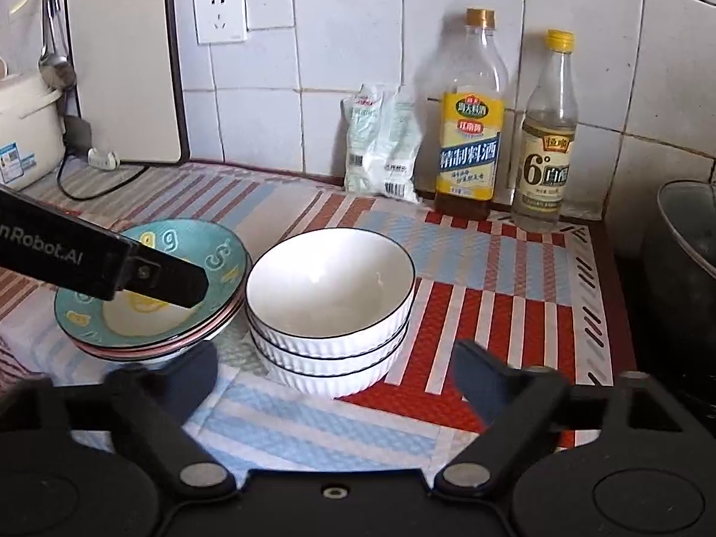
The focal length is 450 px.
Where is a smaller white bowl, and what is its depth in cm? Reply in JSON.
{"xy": [335, 386], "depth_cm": 29.2}
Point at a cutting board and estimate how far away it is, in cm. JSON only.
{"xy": [120, 12], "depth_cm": 61.0}
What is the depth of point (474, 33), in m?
0.45
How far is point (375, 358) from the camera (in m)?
0.29
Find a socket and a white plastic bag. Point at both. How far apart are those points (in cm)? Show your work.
Socket: pixel (220, 6), depth: about 57.5 cm
White plastic bag: pixel (386, 135), depth: about 57.5 cm
Offset across the image: about 31.6 cm
Depth offset = 57.5 - 57.5 = 0.0 cm
Straight-line distance = sqrt(offset across the image^2 + depth offset^2) = sqrt(31.6^2 + 0.0^2) = 31.6 cm
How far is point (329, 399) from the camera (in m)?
0.34
